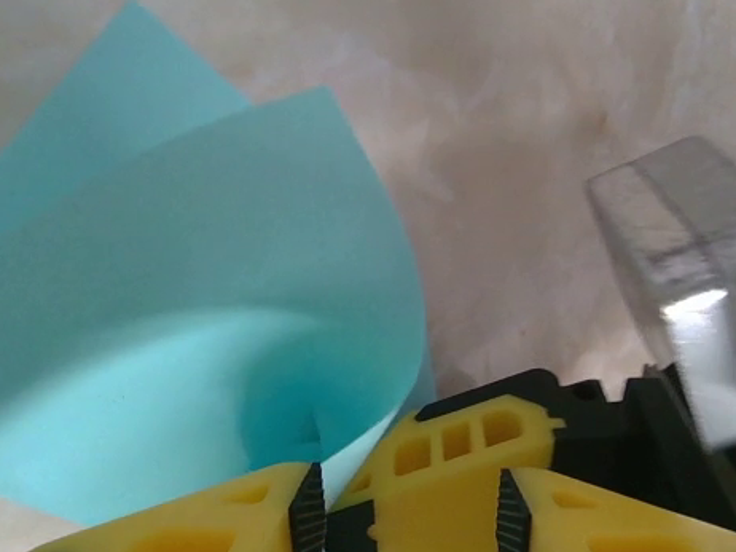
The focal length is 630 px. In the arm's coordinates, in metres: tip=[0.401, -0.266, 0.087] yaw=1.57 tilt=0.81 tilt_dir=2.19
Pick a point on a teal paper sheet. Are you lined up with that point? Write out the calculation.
Teal paper sheet: pixel (179, 310)
Spot straight below the gripper: (225, 411)
Gap right in the image ≈ -0.013 m
Gap up in the image ≈ 0.024 m
Image right, in the arm's axes = (cos(yaw), sin(yaw)) = (cos(1.57), sin(1.57)) = (0.001, 1.000)
Image up, in the arm's axes = (-sin(yaw), cos(yaw)) = (-1.000, 0.001)
Move = gap right × image right + gap up × image up = -0.013 × (0.001, 1.000) + 0.024 × (-1.000, 0.001) = (-0.024, -0.013) m
Target = tip + move = (0.401, -0.266) + (-0.024, -0.013) = (0.377, -0.279) m
Length of the move = √((-0.024)² + (-0.013)²) = 0.027 m
Lined up (within 0.02 m)? 0.027 ≥ 0.02, so no
